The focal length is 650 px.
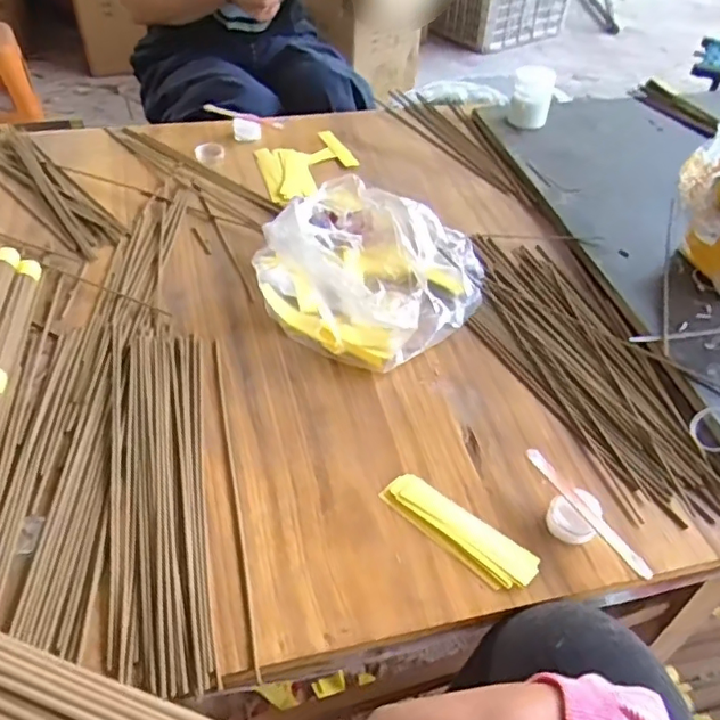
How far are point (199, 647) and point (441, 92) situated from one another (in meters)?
1.23

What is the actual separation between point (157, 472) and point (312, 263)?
0.21 meters

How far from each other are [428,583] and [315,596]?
8.1 cm

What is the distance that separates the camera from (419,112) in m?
0.99

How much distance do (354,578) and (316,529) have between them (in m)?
0.05

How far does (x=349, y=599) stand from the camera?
1.472 ft

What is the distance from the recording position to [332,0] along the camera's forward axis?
1704 millimetres

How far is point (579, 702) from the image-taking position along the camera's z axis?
0.28 m

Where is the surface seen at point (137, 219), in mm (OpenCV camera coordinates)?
(-258, -163, 750)

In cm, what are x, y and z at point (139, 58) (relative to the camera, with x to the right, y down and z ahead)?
(-42.3, -57.8, 124.2)

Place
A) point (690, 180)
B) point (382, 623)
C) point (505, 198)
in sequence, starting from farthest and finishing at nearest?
point (505, 198) > point (690, 180) > point (382, 623)

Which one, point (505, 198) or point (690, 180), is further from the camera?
point (505, 198)

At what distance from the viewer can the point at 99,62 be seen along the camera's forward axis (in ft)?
6.56

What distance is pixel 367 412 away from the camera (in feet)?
1.86

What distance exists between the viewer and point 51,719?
0.21 meters

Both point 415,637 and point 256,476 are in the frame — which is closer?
point 415,637

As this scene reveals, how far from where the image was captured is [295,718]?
0.78 m

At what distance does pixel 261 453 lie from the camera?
531 mm

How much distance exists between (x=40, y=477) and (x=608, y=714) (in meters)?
0.42

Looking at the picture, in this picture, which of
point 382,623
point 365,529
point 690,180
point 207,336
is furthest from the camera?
point 690,180

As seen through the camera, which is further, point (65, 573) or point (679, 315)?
point (679, 315)

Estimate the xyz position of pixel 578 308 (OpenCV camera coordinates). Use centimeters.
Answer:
(22.6, -5.4, 67.0)

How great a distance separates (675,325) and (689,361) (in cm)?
5.1
